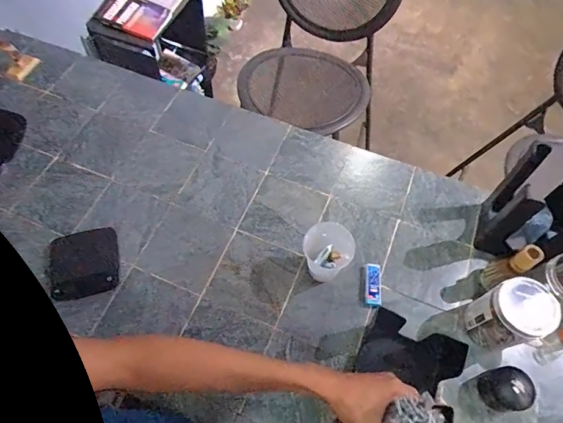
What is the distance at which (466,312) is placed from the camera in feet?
2.27

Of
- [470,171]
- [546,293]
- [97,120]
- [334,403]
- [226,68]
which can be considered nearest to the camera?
[334,403]

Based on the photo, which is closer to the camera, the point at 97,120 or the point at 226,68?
the point at 97,120

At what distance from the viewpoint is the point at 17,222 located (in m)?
0.80

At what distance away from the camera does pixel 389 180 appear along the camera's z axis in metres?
0.86

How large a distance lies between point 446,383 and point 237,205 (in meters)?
0.51

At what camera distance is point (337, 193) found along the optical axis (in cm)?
83.3

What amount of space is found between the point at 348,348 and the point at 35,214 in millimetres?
691

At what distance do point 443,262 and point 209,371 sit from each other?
0.50 m

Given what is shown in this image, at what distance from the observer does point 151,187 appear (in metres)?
0.83

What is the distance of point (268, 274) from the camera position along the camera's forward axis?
73.9 centimetres

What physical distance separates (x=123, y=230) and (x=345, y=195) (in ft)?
1.54

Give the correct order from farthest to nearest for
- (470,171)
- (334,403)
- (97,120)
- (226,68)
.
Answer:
(226,68), (470,171), (97,120), (334,403)

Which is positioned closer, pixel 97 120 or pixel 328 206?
pixel 328 206

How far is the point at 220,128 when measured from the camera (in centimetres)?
91.6

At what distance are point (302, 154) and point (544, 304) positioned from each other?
528mm

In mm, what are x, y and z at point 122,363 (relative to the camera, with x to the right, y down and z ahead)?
(-197, 188, 478)

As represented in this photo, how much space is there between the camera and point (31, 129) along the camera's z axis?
92.5 cm

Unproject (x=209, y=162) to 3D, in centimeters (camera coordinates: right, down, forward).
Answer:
(-15.9, -10.9, 85.7)

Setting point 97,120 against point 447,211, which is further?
point 97,120

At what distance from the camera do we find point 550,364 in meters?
0.68

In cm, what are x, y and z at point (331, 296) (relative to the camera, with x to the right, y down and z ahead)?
(9.3, 16.0, 72.3)

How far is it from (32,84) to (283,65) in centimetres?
106.2
